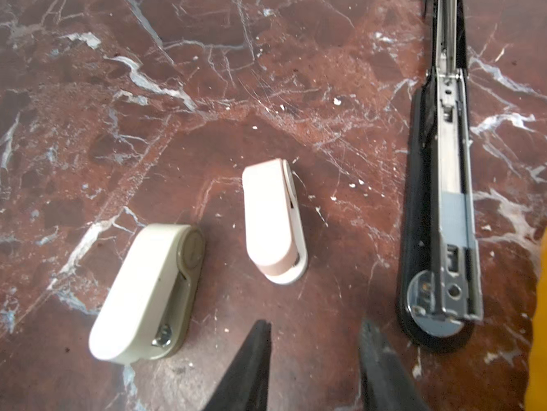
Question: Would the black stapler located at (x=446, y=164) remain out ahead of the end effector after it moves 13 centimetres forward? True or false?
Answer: false

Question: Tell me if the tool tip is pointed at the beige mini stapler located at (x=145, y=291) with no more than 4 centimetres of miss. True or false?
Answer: false

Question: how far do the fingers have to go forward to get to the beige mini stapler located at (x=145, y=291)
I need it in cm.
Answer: about 3.4 centimetres

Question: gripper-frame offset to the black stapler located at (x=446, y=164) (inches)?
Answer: 2.9 inches to the right; 1.0 inches up; 2.8 inches forward

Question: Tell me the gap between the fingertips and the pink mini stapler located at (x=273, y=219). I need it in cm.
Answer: about 5.5 centimetres

